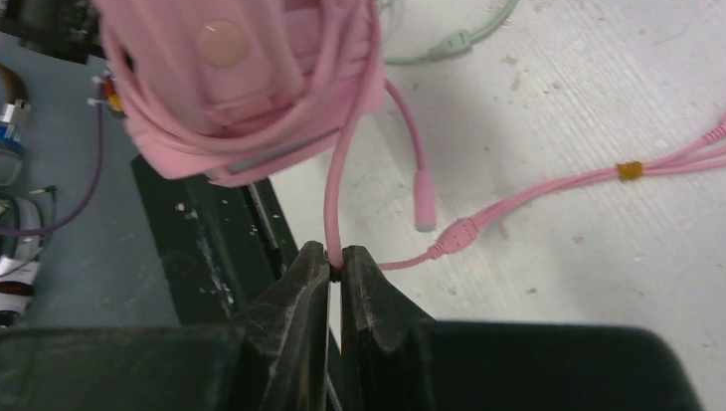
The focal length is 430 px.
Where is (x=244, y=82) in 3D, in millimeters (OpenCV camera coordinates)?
(-31, -32, 110)

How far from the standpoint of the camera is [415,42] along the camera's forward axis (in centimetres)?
32.2

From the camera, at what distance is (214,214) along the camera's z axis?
0.412m

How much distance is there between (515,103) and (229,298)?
0.295m

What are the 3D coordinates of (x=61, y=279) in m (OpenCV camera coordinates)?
(-0.390, 0.095, 0.537)

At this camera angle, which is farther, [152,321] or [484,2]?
[152,321]

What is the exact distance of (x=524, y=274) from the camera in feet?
0.930

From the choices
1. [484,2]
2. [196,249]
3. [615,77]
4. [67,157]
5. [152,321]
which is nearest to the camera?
[615,77]

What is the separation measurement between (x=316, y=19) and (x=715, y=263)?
0.250 meters

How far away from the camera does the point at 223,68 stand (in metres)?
0.106

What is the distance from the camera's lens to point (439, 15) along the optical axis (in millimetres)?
314

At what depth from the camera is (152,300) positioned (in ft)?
1.484

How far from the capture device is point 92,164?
51.1 centimetres

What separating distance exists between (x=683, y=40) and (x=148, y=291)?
1.630ft

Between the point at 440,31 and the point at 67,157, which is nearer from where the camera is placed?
the point at 440,31

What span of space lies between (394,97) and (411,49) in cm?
3.8

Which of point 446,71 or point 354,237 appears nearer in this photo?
point 446,71

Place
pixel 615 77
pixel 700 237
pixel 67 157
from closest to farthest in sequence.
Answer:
pixel 700 237 → pixel 615 77 → pixel 67 157

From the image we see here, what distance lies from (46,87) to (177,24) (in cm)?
62.8

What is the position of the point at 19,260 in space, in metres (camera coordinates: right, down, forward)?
(-0.434, 0.069, 0.521)

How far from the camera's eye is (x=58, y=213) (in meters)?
0.543

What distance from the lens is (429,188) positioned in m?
0.303

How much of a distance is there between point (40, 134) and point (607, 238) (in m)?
0.678
